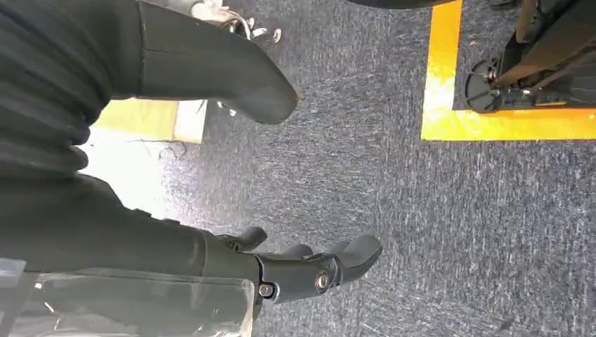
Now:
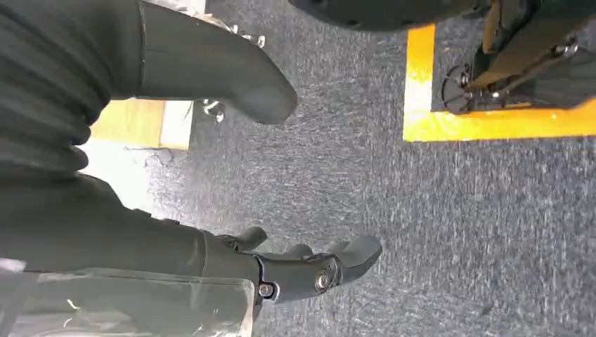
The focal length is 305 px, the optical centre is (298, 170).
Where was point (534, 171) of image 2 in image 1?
[566, 176]
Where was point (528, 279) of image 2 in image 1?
[555, 294]
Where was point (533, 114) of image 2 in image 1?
[568, 113]
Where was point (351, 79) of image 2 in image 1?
[368, 74]
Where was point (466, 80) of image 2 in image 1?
[493, 75]
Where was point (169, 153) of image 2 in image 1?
[182, 146]
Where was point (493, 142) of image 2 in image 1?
[520, 143]
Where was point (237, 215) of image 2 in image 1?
[247, 211]
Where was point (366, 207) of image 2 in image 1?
[379, 208]
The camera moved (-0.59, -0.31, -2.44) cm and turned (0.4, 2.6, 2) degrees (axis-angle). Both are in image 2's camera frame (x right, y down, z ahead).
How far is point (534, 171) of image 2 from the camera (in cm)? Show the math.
Same point in image 1: (566, 176)
Lens distortion: small
With the camera's turn undone = (566, 176) rotated by (-0.4, -2.6, -2) degrees = (542, 169)
Shift in x = 542 - 534 = 8 px, too small to triangulate
Depth ≈ 49.6 cm
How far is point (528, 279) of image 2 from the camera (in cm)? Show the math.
Same point in image 1: (555, 294)
Lens distortion: small
With the camera's turn undone = (555, 294) rotated by (-0.4, -2.6, -2) degrees = (537, 283)
Shift in x = 537 - 528 = 9 px, too small to triangulate
Depth ≈ 49.3 cm
